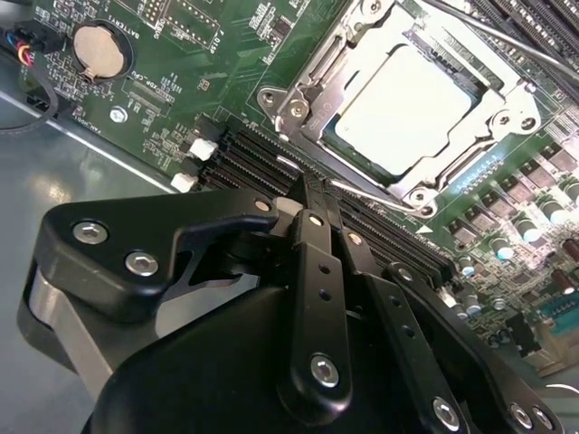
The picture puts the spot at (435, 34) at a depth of thirteen centimetres.
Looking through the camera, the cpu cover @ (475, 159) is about fifteen centimetres away.
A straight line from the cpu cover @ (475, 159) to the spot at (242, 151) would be ten centimetres long.
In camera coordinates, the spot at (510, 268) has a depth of nineteen centimetres.
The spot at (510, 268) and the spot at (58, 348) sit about twenty-one centimetres from each other.
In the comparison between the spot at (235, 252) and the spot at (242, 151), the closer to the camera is the spot at (235, 252).
